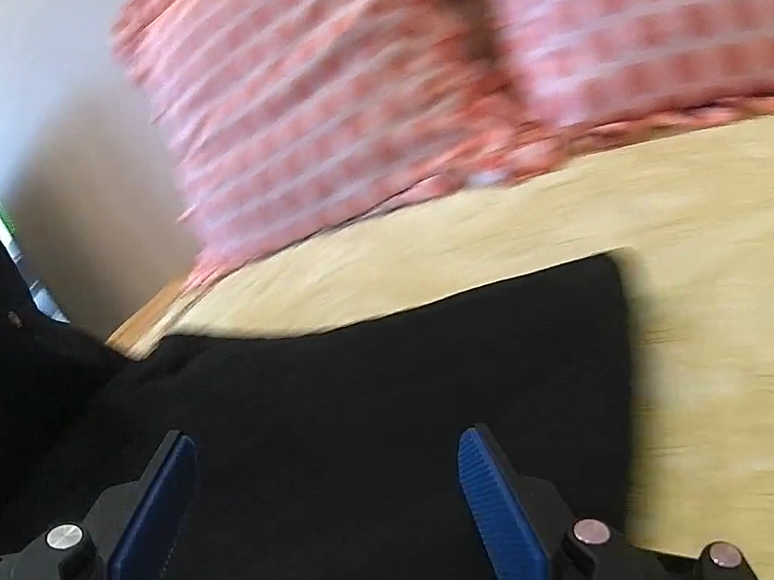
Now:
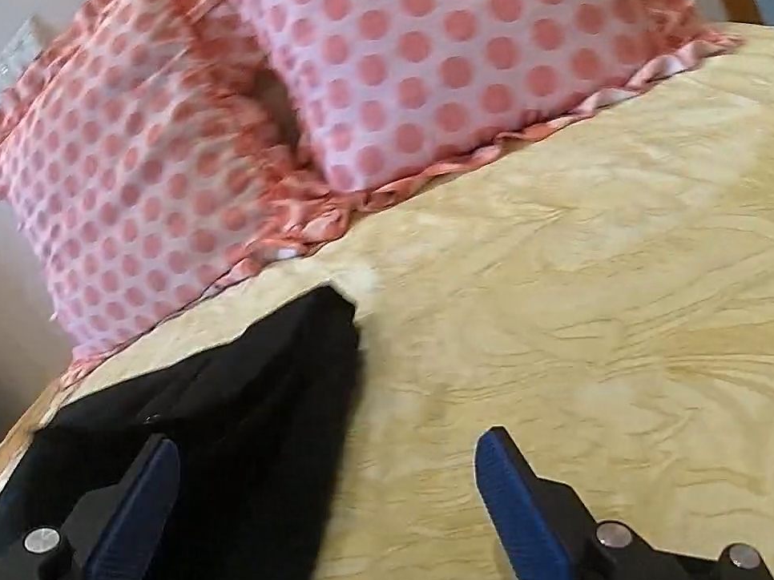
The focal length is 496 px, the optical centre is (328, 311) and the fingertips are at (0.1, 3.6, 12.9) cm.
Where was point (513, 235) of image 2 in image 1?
out of view
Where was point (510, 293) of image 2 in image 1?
out of view
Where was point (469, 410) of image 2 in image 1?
out of view
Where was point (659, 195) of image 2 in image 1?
out of view
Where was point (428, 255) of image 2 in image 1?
[685, 209]
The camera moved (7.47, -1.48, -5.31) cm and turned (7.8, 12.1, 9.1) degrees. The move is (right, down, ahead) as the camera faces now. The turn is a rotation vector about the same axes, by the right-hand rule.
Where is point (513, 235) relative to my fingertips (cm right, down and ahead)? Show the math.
Same point in image 1: out of view, so can't triangulate
Depth by eye ≈ 27.0 cm
Right of the camera ≈ 10.7 cm
Down from the camera ≈ -4.4 cm
Offset = (right, down, depth) - fingertips = (10.7, -4.4, 27.0) - (0.1, 3.6, 12.9) = (10.6, -8.0, 14.1) cm
Between the fingers? no
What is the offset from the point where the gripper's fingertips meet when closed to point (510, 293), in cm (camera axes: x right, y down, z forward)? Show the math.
Same point in image 1: out of view, so can't triangulate
Depth by eye ≈ 22.9 cm
Right of the camera ≈ 8.8 cm
Down from the camera ≈ -0.9 cm
Offset = (right, down, depth) - fingertips = (8.8, -0.9, 22.9) - (0.1, 3.6, 12.9) = (8.7, -4.5, 10.0) cm
Between the fingers? no
